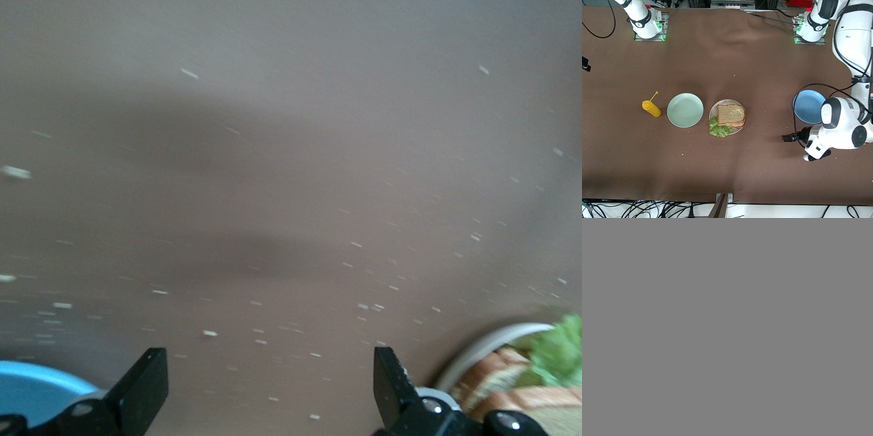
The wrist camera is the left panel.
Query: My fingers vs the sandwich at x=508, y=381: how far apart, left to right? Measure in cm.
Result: The off-center distance of the sandwich at x=508, y=381 from the gripper centerline is 21.7 centimeters to the right.
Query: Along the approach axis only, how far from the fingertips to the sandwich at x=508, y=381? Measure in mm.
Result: Only counting the approach direction, the sandwich at x=508, y=381 is forward of the fingertip plane by 164 millimeters.
